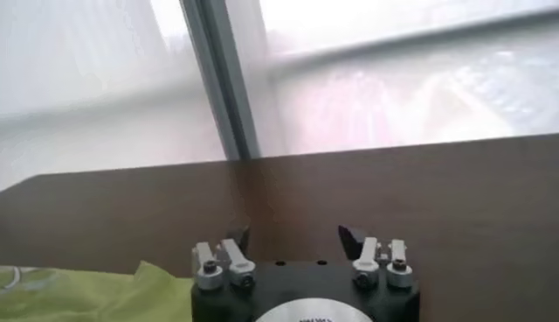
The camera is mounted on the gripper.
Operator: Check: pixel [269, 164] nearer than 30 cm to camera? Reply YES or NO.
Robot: NO
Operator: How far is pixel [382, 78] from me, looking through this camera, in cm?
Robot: Pixel [382, 78] sits about 62.9 cm away.
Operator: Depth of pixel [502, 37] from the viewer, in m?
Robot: Estimated at 0.554 m.
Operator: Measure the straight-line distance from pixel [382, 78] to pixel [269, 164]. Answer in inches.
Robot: Approximately 12.3 in.
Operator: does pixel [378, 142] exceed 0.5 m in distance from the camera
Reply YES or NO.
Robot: YES
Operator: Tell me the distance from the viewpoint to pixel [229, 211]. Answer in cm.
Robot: Looks like 49.8 cm.
